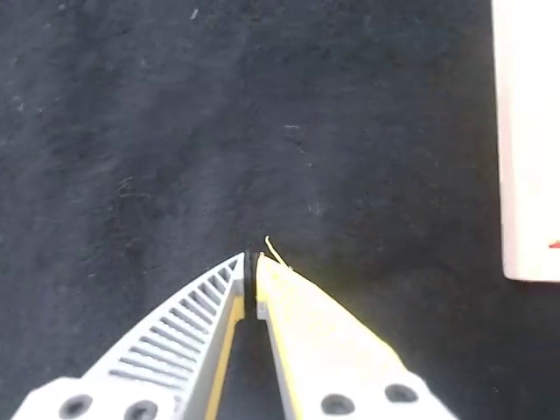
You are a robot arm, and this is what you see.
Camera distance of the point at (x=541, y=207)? 130mm
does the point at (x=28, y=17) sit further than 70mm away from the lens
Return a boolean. True
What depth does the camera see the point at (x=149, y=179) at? 134mm
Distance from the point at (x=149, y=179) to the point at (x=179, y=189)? 11mm
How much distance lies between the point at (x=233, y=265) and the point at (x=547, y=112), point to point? 115mm
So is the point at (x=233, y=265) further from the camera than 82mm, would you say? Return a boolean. True
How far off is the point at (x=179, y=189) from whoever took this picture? 134mm
